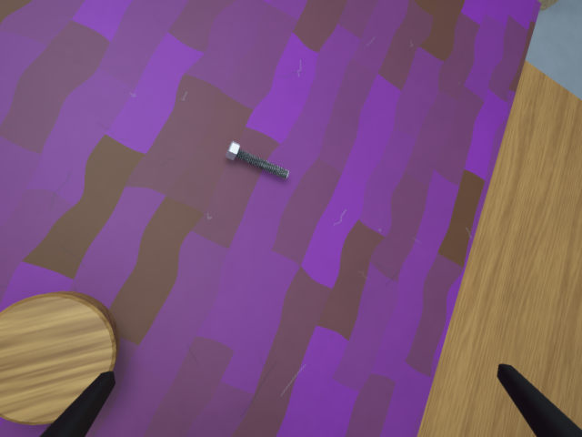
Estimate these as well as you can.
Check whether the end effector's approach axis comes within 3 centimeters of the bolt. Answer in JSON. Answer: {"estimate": false}
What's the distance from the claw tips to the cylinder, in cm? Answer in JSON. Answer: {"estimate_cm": 12.2}
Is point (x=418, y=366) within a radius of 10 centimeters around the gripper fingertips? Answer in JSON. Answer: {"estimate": false}
